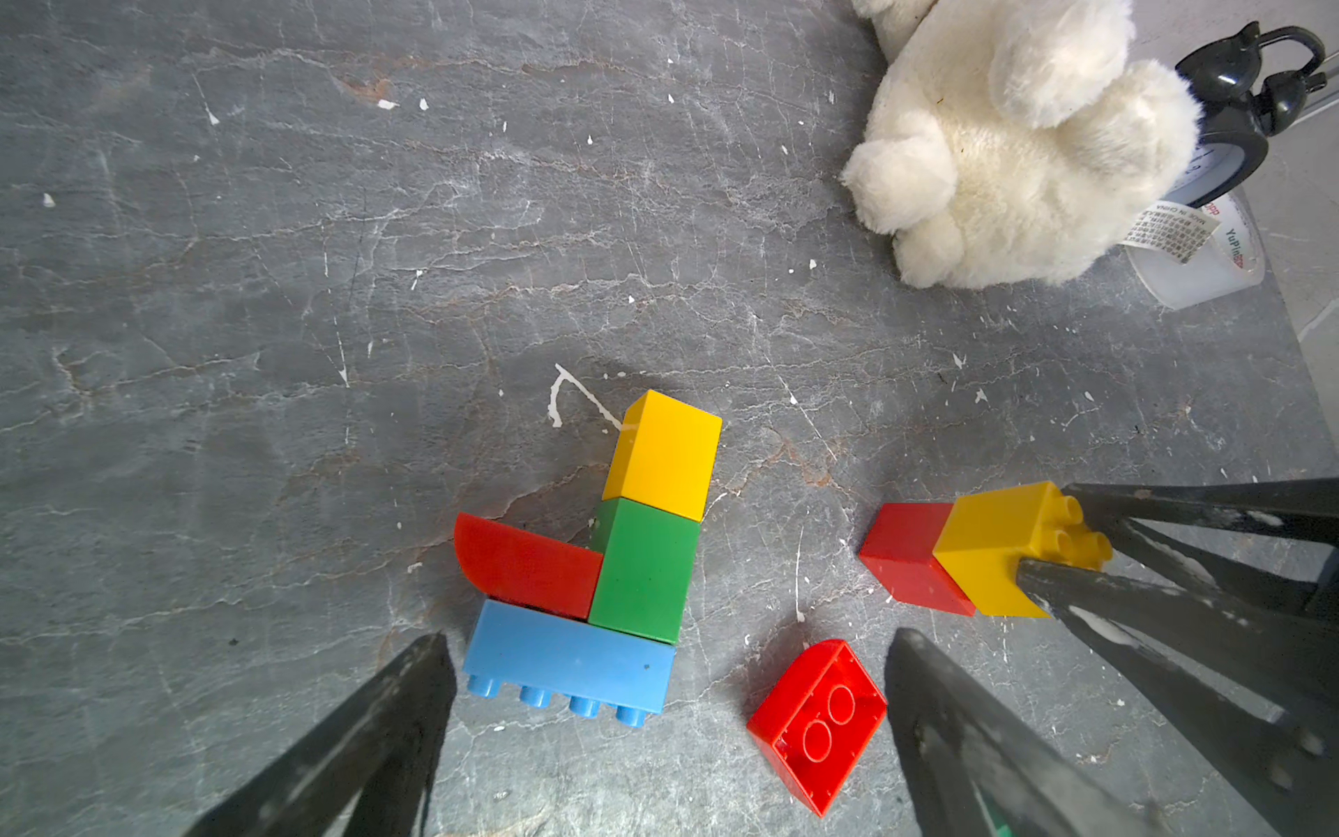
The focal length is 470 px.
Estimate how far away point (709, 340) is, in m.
0.226
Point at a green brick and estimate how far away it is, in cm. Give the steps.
Pixel: (642, 572)
Edges: (602, 562), (690, 580)
Size in the image = sqrt((690 - 602)^2 + (580 - 562)^2) = 90 px
Actual size ≈ 3.1 cm
Depth = focal length * actual size / size in the image = 470 * 3.1 / 90 = 16.2 cm
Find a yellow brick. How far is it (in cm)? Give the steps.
Pixel: (667, 452)
Edges: (653, 507), (678, 400)
Size in the image = sqrt((678 - 653)^2 + (507 - 400)^2) = 110 px
Actual size ≈ 3.8 cm
Depth = focal length * actual size / size in the image = 470 * 3.8 / 110 = 16.2 cm
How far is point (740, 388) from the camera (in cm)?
22.7
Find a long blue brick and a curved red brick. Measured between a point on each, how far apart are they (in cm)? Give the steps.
Long blue brick: at (572, 656), depth ≈ 14.5 cm
Curved red brick: at (522, 562), depth ≈ 14.6 cm
Gap across the image ≈ 3.2 cm
Depth gap = 14.6 - 14.5 = 0.1 cm
Distance = sqrt(gap across the image^2 + depth gap^2) = sqrt(3.2^2 + 0.1^2) = 3.2 cm
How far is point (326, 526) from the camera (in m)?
0.156
